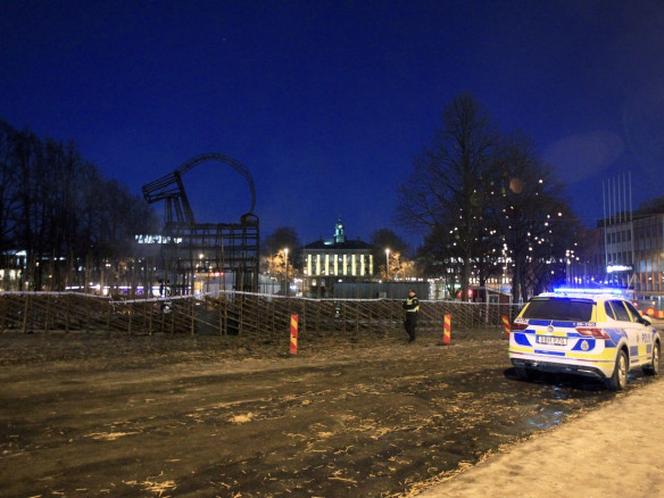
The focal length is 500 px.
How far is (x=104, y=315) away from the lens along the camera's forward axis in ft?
68.0

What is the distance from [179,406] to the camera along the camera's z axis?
7.27m

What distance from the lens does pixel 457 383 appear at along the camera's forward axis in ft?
31.4

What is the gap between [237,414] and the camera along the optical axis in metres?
6.86

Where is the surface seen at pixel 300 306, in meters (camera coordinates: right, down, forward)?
(-1.32, 2.44, 21.22)

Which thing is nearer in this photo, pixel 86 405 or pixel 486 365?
pixel 86 405

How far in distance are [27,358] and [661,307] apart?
48.0 metres

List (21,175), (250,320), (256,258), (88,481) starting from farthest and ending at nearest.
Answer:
1. (21,175)
2. (256,258)
3. (250,320)
4. (88,481)

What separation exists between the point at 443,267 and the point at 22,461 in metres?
41.0

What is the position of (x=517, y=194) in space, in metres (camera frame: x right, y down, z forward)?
(12.22, -3.54, 32.76)

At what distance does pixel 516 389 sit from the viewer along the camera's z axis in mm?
9187

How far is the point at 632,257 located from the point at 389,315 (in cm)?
6093

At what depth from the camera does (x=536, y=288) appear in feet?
158

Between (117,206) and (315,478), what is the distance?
41096 millimetres

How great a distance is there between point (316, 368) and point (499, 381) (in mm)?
3862

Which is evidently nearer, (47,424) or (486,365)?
(47,424)

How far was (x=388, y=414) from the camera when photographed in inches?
277

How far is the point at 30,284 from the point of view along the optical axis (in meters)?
23.1

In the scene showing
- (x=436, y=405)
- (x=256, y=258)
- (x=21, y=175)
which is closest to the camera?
(x=436, y=405)

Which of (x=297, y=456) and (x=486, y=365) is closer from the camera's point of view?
(x=297, y=456)

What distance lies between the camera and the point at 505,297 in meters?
36.1

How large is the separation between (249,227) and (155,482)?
21.1 m

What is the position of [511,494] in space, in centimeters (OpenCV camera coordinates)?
(151, 206, 419)
